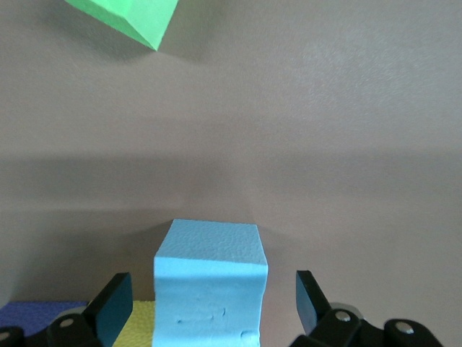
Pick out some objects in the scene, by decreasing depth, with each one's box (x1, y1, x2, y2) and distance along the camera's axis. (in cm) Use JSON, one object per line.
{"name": "blue foam block", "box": [0, 301, 87, 337], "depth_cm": 19.8}
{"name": "yellow foam block", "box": [113, 301, 154, 347], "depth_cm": 19.1}
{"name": "blue foam block", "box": [153, 220, 268, 347], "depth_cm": 13.7}

